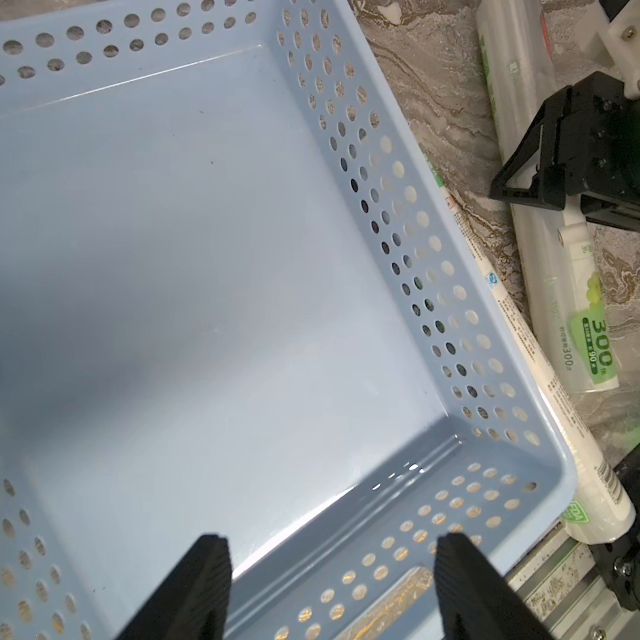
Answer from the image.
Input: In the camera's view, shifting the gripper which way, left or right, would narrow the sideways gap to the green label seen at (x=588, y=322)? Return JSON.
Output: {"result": "right"}
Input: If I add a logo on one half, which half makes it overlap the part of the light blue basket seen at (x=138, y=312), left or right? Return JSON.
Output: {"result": "left"}
